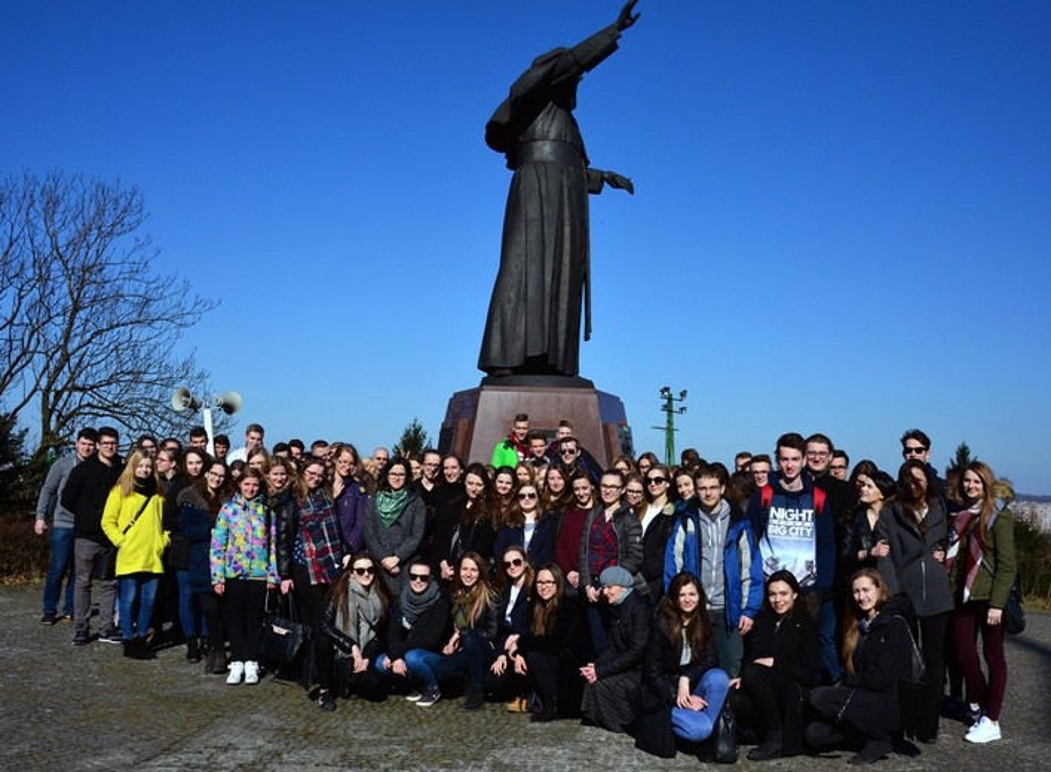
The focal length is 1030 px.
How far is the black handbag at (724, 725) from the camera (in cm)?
515.2
